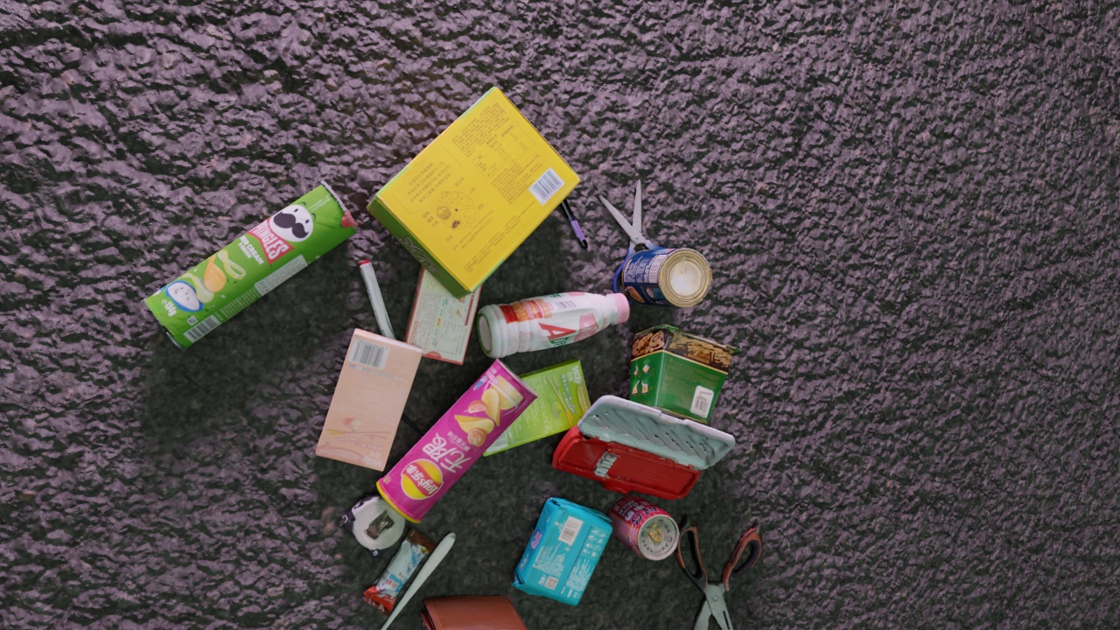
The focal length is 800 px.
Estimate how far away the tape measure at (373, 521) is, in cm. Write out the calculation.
Edges: (354, 505), (396, 543)
Real size ≈ 6.9 cm
Size in pixels = √((396 − 354)² + (543 − 505)²) = 57 px
Depth = focal length × real size / size in pixels = 800 × 6.9 / 57 = 96.8 cm
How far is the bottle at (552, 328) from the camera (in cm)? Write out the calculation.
Edges: (477, 334), (629, 307)
Real size ≈ 19.8 cm
Size in pixels = √((629 − 477)² + (334 − 307)²) = 154 px
Depth = focal length × real size / size in pixels = 800 × 19.8 / 154 = 102.9 cm
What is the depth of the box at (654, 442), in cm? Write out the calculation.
Edges: (552, 466), (734, 438)
Real size ≈ 24.0 cm
Size in pixels = √((734 − 552)² + (466 − 438)²) = 184 px
Depth = focal length × real size / size in pixels = 800 × 24.0 / 184 = 104.3 cm
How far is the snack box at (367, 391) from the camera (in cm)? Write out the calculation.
Edges: (389, 338), (348, 463)
Real size ≈ 15.7 cm
Size in pixels = √((389 − 348)² + (463 − 338)²) = 132 px
Depth = focal length × real size / size in pixels = 800 × 15.7 / 132 = 95.2 cm
